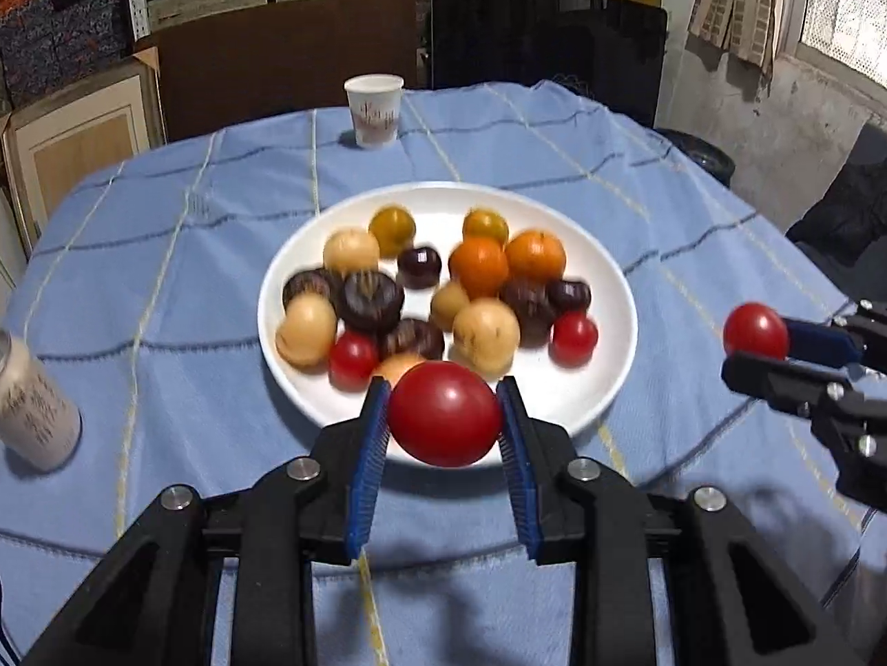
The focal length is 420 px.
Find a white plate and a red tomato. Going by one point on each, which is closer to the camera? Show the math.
White plate: at (571, 398), depth ~ 24.5 cm
Red tomato: at (441, 411), depth ~ 10.3 cm
Comparison: 10.3 < 24.5
Closer: red tomato
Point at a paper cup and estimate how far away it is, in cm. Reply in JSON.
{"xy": [372, 94], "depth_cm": 45.5}
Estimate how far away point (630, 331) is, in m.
0.256
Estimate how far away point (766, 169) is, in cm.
118.4
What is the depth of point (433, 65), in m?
1.202
